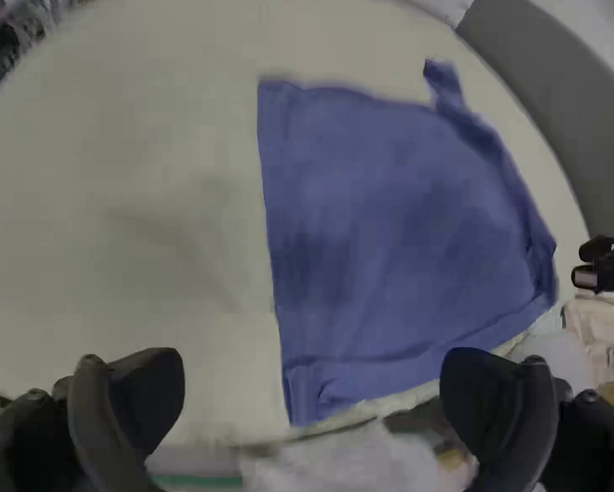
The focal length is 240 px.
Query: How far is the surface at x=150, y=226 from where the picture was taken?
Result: 7.8 in
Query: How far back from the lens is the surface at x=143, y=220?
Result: 7.8 in
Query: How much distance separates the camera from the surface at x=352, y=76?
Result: 13.2 in
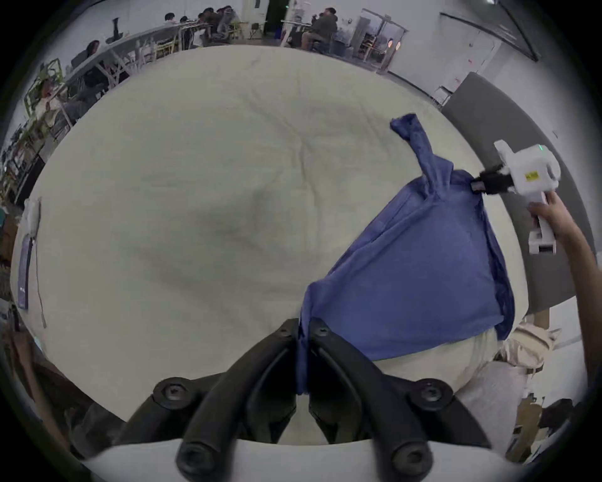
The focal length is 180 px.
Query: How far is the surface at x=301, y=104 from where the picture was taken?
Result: 11.6 in
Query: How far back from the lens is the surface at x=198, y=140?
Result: 8.1 in
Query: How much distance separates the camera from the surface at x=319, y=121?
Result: 10.9 in
